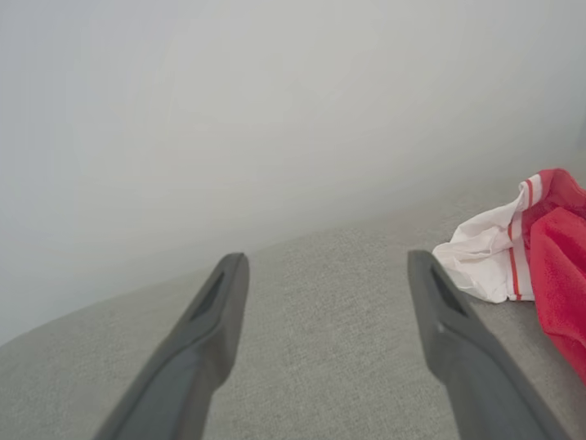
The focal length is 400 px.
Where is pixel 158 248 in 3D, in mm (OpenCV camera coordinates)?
(-196, 41, 620)

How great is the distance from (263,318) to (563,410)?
23.4 centimetres

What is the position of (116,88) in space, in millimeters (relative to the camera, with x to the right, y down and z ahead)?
(-201, -150, 472)

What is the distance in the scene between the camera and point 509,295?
0.32m

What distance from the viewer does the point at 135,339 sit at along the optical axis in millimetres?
382

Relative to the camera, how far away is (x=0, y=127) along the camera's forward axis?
0.47m

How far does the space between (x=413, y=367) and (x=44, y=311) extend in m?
0.58

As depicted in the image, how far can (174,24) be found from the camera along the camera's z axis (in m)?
0.44

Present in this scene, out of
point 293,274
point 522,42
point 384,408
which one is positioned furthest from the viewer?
point 522,42

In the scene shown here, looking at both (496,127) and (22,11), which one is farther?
(496,127)

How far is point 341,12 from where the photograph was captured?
0.47 metres

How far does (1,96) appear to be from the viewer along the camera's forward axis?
45.2cm

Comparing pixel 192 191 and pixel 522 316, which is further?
pixel 192 191

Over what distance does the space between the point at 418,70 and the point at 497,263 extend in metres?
0.32

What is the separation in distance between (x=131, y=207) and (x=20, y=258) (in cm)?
17.0

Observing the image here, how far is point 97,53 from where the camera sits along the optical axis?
1.454 ft

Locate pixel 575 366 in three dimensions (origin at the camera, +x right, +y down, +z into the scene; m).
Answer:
(0.191, 0.100, 0.258)

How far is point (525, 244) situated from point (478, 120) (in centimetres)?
34.4

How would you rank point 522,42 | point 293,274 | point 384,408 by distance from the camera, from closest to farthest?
point 384,408 → point 293,274 → point 522,42

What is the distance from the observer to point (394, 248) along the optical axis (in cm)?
40.3

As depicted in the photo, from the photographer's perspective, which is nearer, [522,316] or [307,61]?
[522,316]

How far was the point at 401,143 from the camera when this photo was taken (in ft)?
1.97

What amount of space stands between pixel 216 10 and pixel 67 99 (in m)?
0.20
